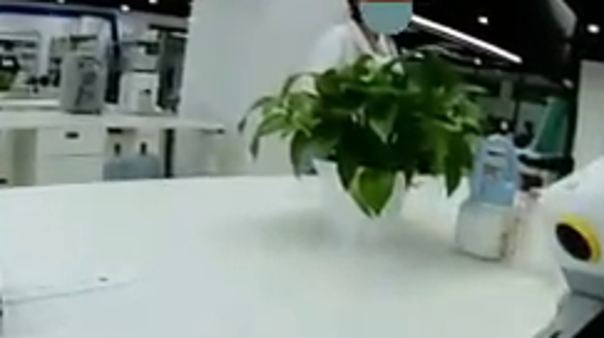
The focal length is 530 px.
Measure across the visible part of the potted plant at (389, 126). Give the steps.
True size ≈ 31.2 cm
Edges: (291, 161), (469, 99)
Size in pixels = √((469 − 291)² + (161 − 99)²) = 188 px
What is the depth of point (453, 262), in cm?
83.1
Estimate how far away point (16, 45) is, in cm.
470.1
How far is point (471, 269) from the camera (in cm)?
79.9
